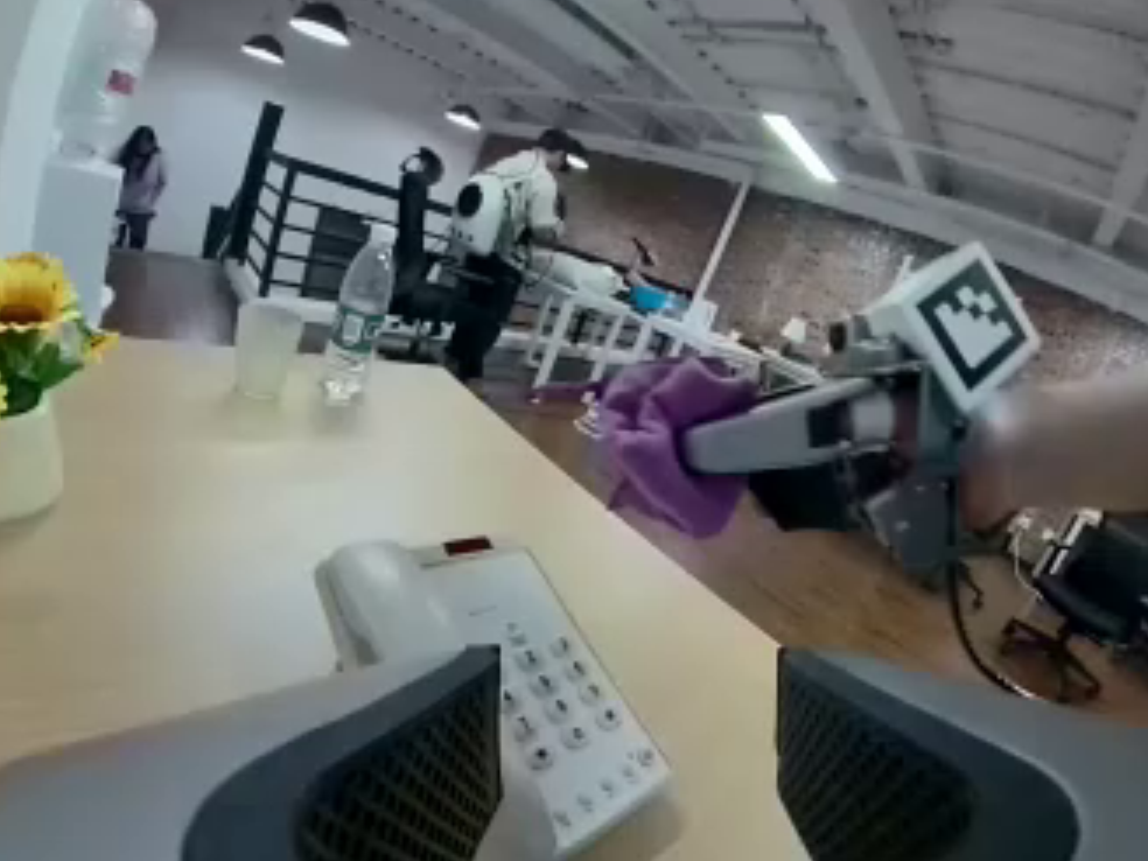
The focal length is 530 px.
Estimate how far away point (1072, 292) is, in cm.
374.5
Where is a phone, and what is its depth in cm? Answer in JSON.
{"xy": [523, 701], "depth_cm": 28.5}
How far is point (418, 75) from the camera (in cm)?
494.7
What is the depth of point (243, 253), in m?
3.370
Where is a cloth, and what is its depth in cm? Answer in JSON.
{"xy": [656, 453], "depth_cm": 24.2}
